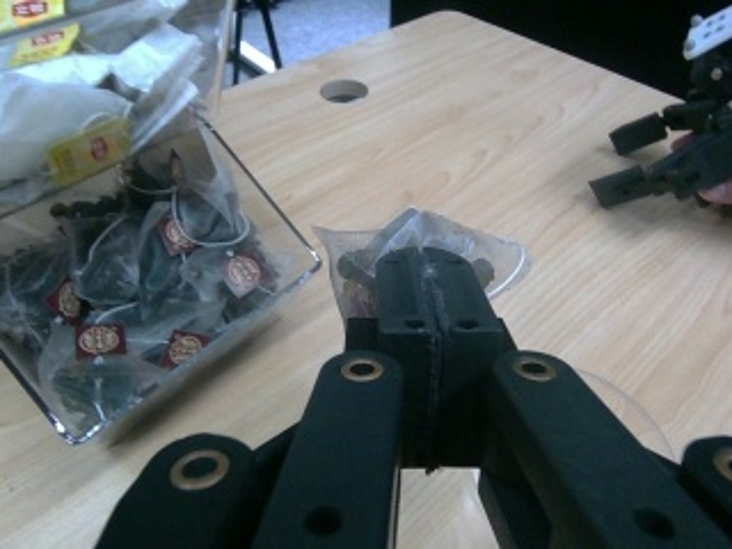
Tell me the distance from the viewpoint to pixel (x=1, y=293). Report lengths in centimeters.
Its depth is about 21.5 centimeters.
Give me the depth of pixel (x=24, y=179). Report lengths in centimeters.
Approximately 18.3 centimeters.
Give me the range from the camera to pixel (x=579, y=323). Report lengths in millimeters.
It's about 313 millimeters away.
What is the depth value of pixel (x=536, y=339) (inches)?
Roughly 12.0 inches.
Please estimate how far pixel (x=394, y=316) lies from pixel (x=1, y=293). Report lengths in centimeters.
20.7 centimeters
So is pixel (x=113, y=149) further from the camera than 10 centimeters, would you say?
Yes
